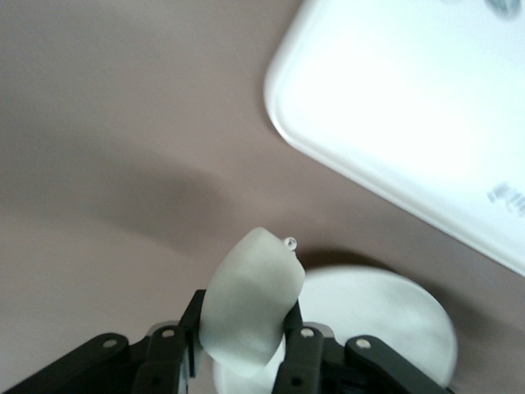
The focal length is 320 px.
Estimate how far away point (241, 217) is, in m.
0.23
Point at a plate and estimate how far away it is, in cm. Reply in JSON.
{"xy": [393, 320], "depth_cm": 26.3}
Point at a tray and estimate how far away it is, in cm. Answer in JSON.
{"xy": [410, 115], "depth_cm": 20.6}
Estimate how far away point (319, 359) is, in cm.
9.9
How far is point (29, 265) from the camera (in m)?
0.23
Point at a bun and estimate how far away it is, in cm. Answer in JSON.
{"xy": [249, 306], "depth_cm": 12.8}
